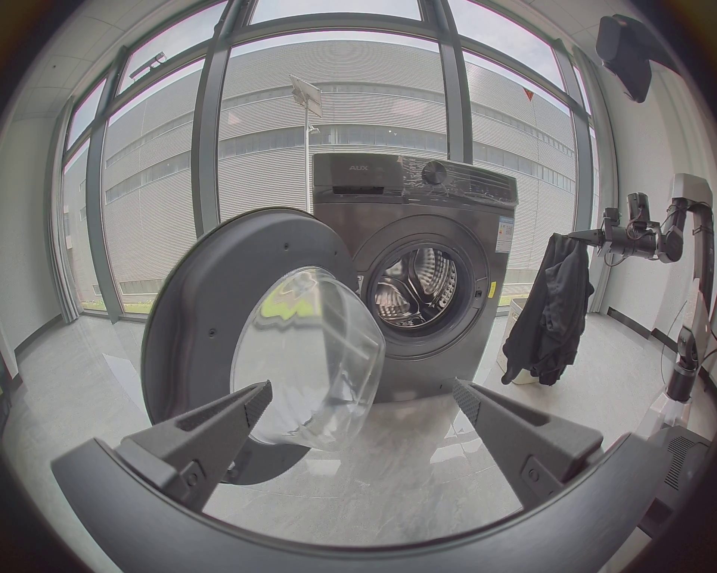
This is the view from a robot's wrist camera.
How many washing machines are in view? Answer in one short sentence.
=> There is one washing machine.
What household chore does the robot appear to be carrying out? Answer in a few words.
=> Loading laundry
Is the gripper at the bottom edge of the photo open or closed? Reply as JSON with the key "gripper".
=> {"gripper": "open"}
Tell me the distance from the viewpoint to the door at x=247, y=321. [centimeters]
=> approximately 18.7 centimeters
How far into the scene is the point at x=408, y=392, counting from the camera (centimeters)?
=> approximately 67.4 centimeters
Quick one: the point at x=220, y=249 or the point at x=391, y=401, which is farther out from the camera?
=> the point at x=391, y=401
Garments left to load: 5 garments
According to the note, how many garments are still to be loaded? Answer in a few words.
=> 5 garments
